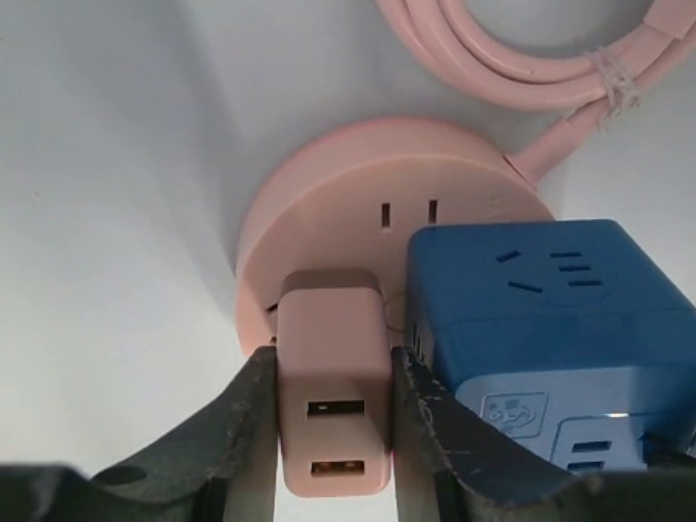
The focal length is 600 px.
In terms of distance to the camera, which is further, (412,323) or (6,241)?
(6,241)

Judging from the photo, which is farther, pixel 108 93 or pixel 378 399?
pixel 108 93

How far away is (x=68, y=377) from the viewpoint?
212 mm

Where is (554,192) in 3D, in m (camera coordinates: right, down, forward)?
(0.067, -0.022, 0.196)

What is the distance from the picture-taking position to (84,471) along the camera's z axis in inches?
9.39

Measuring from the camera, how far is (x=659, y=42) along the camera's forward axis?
0.159 m

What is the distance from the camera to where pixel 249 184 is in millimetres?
182

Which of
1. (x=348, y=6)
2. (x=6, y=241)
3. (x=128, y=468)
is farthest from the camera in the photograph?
(x=6, y=241)

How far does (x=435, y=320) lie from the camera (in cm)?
13.3

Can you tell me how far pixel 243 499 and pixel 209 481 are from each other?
0.047ft

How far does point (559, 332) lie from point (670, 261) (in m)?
0.115

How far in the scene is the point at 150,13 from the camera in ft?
0.507

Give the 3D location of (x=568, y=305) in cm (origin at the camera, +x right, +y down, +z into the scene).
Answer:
(4.9, 1.0, 13.5)

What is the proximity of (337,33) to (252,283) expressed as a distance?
0.232 ft

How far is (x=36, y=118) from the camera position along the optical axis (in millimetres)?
165

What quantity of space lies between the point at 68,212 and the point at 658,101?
18.0 centimetres

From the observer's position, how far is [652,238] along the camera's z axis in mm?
210

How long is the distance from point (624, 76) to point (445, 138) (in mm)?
50

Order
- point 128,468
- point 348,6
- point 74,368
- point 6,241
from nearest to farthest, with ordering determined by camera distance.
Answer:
point 128,468
point 348,6
point 6,241
point 74,368

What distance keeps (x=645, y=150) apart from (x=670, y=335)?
87 millimetres

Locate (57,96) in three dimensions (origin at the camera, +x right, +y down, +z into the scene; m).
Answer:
(-0.078, -0.044, 0.162)

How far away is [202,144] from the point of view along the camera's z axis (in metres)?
0.174

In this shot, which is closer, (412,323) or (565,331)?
(565,331)
